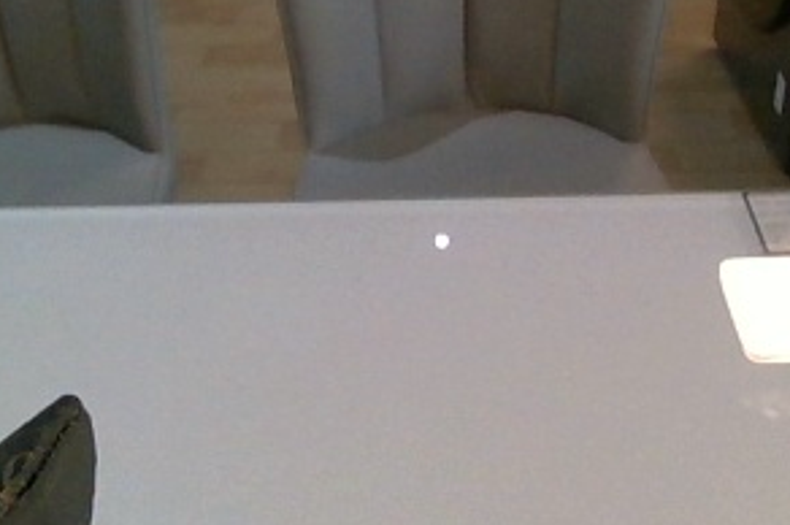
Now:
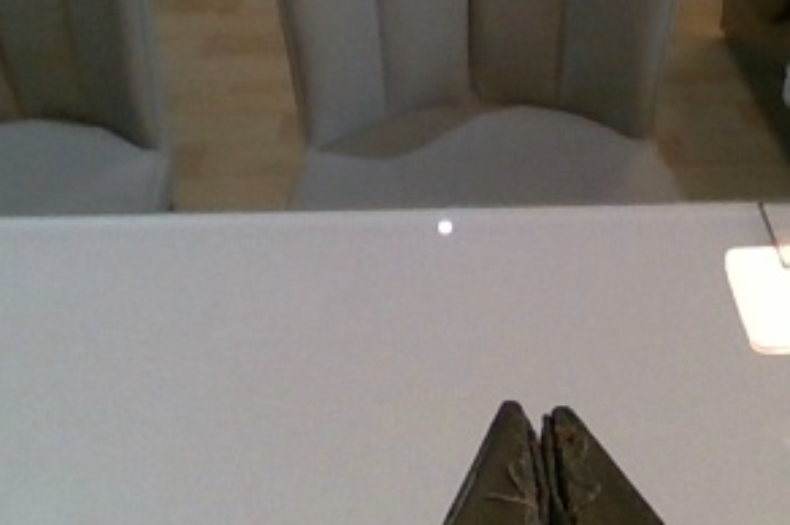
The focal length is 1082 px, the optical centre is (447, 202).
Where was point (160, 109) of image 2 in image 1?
[163, 115]
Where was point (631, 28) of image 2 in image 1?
[623, 33]
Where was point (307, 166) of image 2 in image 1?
[307, 168]
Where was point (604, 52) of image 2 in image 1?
[597, 57]
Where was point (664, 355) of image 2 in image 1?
[652, 337]
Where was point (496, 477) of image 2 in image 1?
on the gripper
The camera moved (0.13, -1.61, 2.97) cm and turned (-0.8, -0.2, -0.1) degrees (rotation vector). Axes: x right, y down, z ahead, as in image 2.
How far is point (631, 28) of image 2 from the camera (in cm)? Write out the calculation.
In image 1: (623, 33)
Lens distortion: small
Without the rotation = (623, 33) rotated by (0.8, 0.2, 0.1) degrees = (628, 18)
Disparity in y = 18 − 28 = -10 px
Pixels from centre = 18 − 202 = -184 px
Depth = (focal length × move down − pixels from centre × move ahead) ÷ disparity = (1082 × (-1.61) − (-184) × 2.97) ÷ (-10) = (-1742.02 − (-546.48)) ÷ (-10) = -1195.54 ÷ (-10) = 119.6 cm
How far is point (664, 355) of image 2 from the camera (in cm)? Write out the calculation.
In image 1: (652, 337)
Lens distortion: small
Without the rotation = (652, 337) rotated by (0.8, 0.2, 0.1) degrees = (655, 322)
Disparity in y = 322 − 355 = -33 px
Pixels from centre = 322 − 202 = 120 px
Depth = (focal length × move down − pixels from centre × move ahead) ÷ disparity = (1082 × (-1.61) − 120 × 2.97) ÷ (-33) = (-1742.02 − 356.4) ÷ (-33) = -2098.42 ÷ (-33) = 63.6 cm
